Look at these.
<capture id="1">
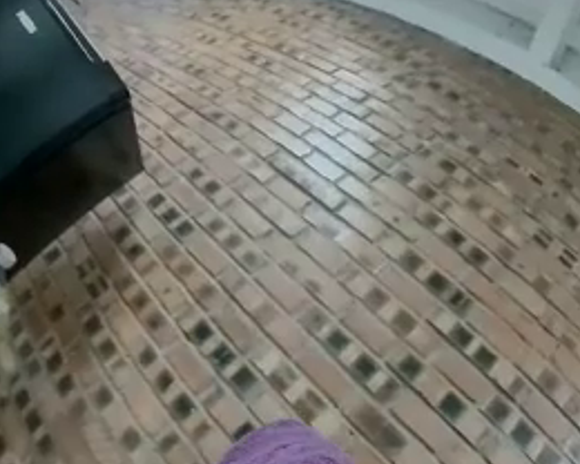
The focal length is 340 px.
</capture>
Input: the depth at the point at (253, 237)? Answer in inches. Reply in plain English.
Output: Roughly 30.5 in.
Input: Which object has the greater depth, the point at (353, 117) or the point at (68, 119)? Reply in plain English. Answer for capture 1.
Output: The point at (353, 117).
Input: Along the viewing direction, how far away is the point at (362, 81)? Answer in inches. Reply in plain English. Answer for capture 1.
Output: Somewhere near 43.9 in.
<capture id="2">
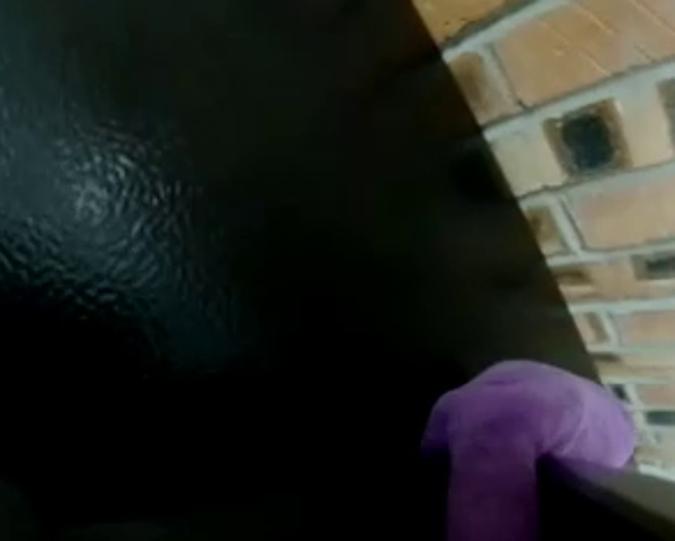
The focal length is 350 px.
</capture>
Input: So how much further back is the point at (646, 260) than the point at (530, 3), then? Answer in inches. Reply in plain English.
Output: The gap is 1.6 in.
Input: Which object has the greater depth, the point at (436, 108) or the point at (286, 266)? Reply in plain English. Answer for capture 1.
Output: The point at (436, 108) sits farther back.
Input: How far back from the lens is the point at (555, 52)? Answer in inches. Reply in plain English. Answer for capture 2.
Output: I'd estimate 5.9 in.
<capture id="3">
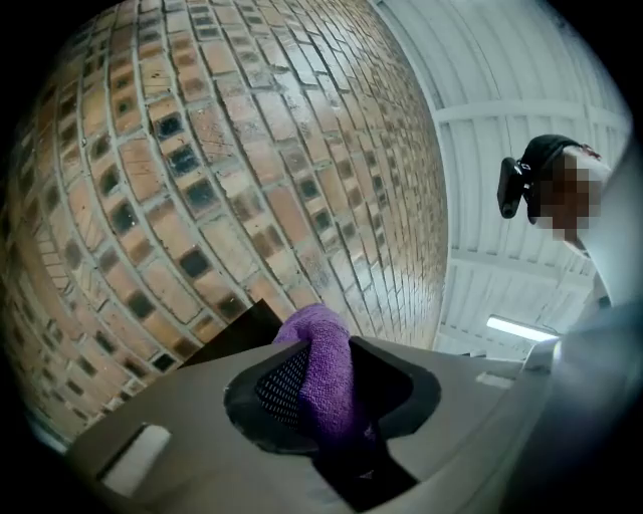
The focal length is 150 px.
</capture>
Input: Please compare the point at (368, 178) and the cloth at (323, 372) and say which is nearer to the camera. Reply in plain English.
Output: The cloth at (323, 372), it seems.
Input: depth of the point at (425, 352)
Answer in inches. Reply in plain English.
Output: 2.5 in, roughly.
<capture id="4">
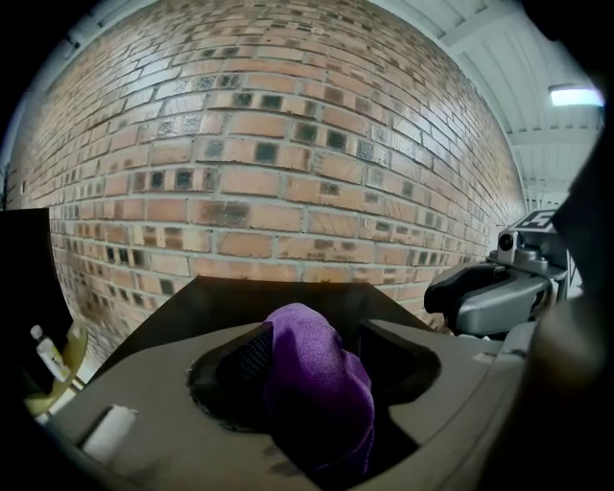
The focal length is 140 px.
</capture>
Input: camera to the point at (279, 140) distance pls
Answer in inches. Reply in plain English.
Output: Depth: 9.8 in.
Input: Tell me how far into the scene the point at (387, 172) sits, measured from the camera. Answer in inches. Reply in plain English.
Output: That's 12.2 in.
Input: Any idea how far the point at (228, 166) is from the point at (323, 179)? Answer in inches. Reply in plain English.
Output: Estimated: 7.6 in.
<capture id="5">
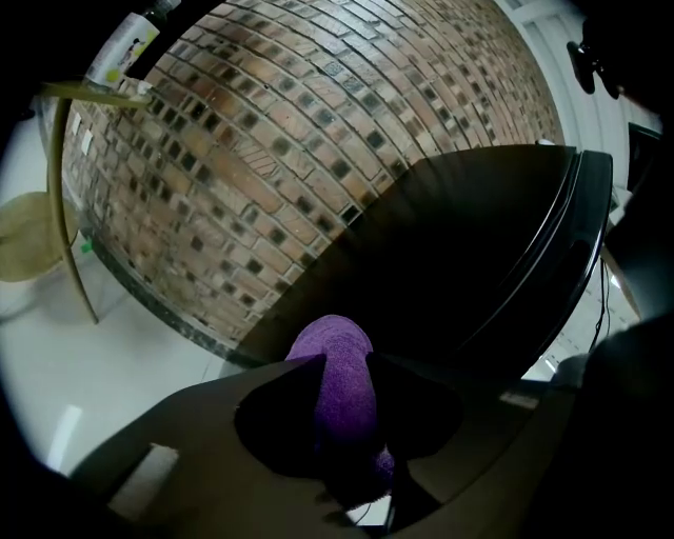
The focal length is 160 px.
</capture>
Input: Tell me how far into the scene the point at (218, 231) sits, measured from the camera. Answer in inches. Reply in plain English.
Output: Maybe 14.7 in.
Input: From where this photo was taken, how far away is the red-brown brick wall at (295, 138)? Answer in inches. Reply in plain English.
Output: That's 12.1 in.
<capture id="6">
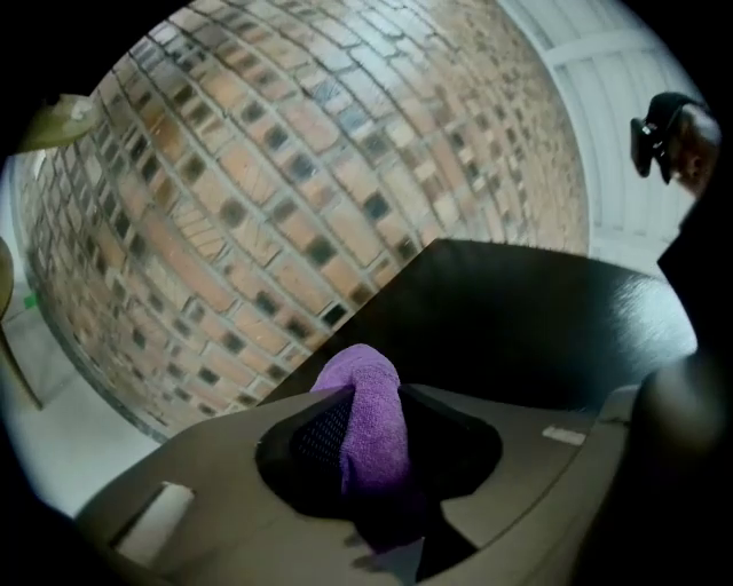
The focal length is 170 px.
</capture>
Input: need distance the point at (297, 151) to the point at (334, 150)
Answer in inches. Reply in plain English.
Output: Roughly 2.3 in.
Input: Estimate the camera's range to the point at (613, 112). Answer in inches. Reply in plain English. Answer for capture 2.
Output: That's 5.7 in.
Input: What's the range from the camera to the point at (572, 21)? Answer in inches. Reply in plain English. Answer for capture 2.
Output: Roughly 5.2 in.
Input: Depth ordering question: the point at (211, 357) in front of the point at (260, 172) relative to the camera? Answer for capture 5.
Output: No.
